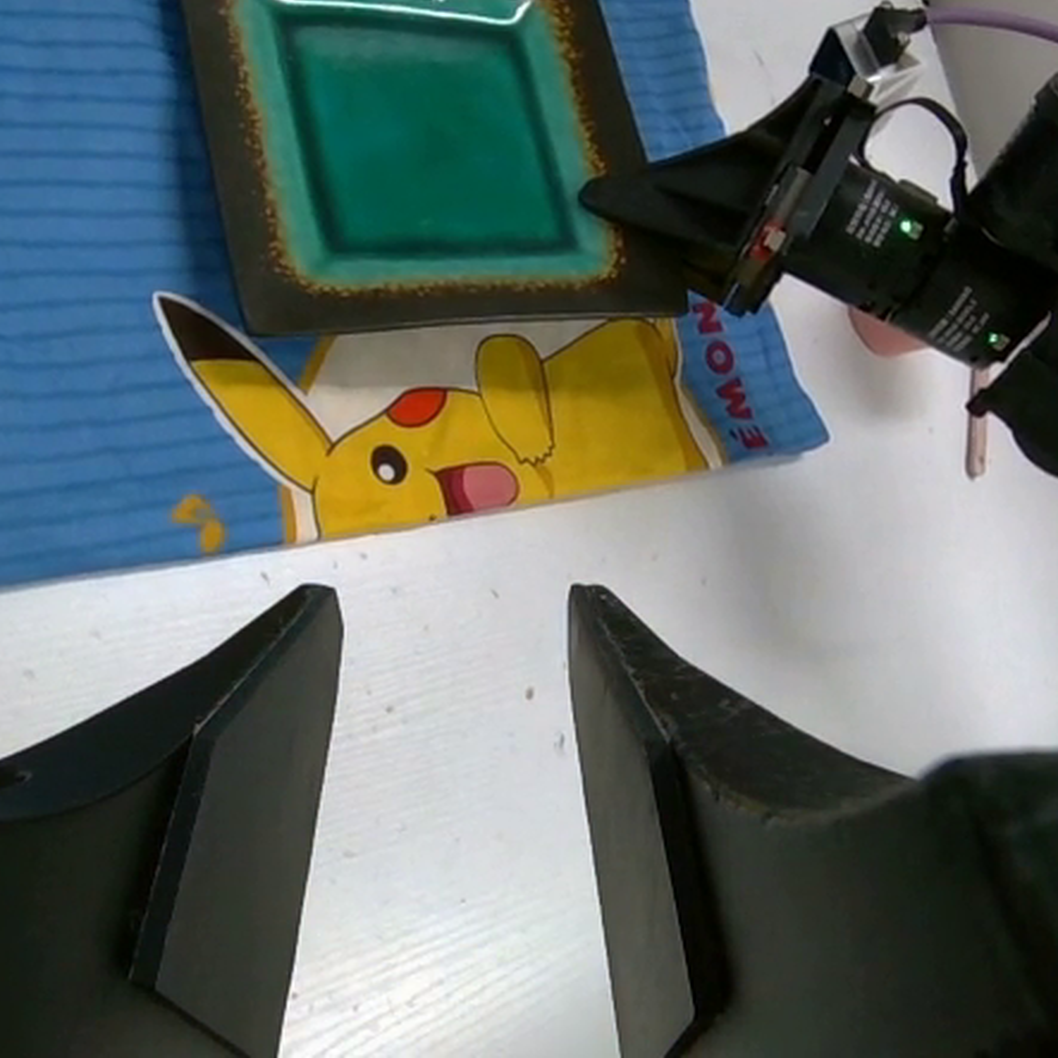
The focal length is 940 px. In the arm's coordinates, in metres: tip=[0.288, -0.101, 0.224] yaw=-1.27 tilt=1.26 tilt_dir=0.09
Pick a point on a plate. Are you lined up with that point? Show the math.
Plate: at (411, 89)
Going straight down, the gripper lands at: (135, 707)
Error right in the picture ≈ 0.082 m
Error up in the picture ≈ 0.270 m
Picture right, in the arm's axes = (cos(yaw), sin(yaw)) = (cos(-1.27), sin(-1.27)) = (0.296, -0.955)
Picture up, in the arm's axes = (-sin(yaw), cos(yaw)) = (0.955, 0.296)
Move = error right * picture right + error up * picture up = 0.082 * (0.296, -0.955) + 0.270 * (0.955, 0.296) = (0.282, 0.002) m
New position = tip + move = (0.288, -0.101) + (0.282, 0.002) = (0.570, -0.099) m
Length of the move = sqrt(0.282^2 + 0.002^2) = 0.282 m
Lined up (within 0.02 m)? 0.282 >= 0.02, so no
